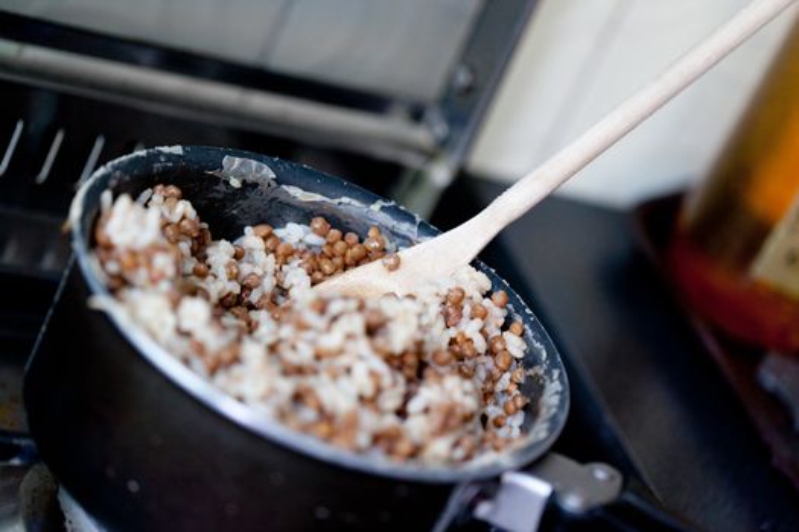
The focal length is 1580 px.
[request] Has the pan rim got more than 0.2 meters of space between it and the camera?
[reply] Yes.
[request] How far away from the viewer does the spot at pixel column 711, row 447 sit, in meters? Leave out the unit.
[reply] 0.745
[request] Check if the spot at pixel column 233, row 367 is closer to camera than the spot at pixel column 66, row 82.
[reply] Yes.
